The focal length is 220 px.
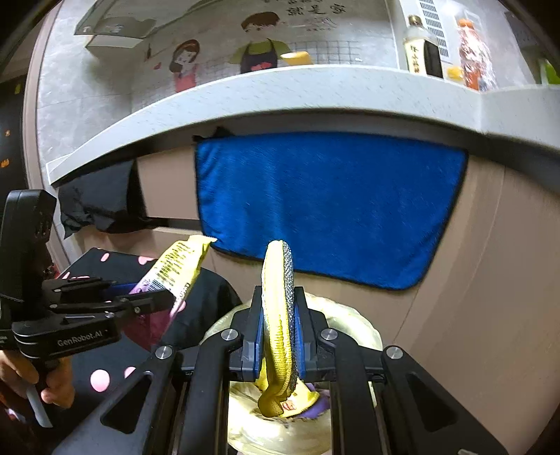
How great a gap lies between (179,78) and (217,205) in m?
0.918

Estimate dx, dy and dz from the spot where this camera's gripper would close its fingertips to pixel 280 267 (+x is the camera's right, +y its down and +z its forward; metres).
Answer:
(0.000, -0.021, -0.024)

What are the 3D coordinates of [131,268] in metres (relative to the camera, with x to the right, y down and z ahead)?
(-0.358, 0.076, 0.431)

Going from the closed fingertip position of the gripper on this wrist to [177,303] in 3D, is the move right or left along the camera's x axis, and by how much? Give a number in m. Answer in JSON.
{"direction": "left", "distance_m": 0.091}

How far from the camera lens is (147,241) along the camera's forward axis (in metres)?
0.432

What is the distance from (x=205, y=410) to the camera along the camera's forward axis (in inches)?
1.69

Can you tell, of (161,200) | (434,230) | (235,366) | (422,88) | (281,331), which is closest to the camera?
(235,366)

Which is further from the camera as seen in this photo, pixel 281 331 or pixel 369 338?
pixel 369 338

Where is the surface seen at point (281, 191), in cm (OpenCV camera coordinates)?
(0.4, -5.8, 27.7)

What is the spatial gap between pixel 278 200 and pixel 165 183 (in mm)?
214

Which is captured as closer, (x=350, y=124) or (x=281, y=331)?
(x=281, y=331)

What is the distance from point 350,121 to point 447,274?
26.5 cm

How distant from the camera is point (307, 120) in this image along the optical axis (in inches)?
9.61

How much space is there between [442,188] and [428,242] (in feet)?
0.251

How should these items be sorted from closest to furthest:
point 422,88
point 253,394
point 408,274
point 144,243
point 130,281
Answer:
point 422,88 → point 253,394 → point 408,274 → point 130,281 → point 144,243

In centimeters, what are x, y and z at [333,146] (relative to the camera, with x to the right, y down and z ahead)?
(6.4, -10.7, 23.3)

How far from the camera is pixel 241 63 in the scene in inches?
26.07

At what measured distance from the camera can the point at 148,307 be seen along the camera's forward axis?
5.54 inches

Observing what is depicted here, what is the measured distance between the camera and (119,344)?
24.8cm

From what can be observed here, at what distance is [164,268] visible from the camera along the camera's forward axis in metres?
0.174

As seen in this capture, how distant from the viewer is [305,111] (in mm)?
229

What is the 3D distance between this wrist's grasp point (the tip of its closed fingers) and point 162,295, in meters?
0.104

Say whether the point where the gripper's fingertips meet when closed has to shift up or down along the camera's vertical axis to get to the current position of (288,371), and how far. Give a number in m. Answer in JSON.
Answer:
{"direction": "down", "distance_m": 0.026}

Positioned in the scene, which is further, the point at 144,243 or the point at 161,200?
the point at 144,243

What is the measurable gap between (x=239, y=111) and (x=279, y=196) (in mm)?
122

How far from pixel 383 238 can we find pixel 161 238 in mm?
414

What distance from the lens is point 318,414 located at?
17.1cm
